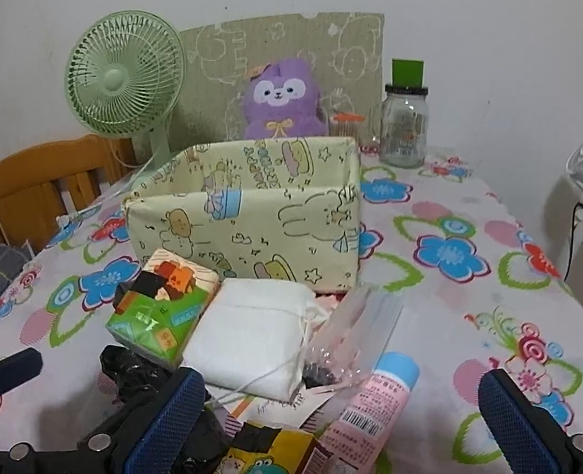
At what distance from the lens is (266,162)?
376 mm

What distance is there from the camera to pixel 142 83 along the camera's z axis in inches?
17.10

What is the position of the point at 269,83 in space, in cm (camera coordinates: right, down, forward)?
(-4.6, -27.6, 55.4)

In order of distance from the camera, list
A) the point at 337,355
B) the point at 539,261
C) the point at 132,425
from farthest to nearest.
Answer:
the point at 539,261
the point at 337,355
the point at 132,425

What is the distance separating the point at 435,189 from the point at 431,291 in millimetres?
234

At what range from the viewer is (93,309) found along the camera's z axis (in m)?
0.295

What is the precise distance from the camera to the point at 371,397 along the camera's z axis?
16.2 cm

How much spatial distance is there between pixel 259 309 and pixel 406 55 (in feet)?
1.906

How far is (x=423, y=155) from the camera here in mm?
530

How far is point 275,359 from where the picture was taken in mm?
182

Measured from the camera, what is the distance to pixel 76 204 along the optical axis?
77.7 centimetres

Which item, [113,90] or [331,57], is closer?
[113,90]

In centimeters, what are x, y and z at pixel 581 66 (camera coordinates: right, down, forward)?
(62.1, -42.4, 45.9)

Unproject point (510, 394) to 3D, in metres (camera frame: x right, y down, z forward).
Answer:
(0.064, 0.046, 0.075)

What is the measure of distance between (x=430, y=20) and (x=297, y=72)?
0.283 m

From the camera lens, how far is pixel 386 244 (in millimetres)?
339

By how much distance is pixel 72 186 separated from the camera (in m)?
0.749

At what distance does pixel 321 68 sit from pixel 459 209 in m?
0.392

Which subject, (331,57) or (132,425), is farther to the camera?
(331,57)

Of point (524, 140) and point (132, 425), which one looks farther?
point (524, 140)

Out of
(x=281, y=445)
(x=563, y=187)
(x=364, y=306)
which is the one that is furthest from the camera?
(x=563, y=187)

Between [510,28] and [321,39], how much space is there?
392mm

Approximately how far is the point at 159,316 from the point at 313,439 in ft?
0.402
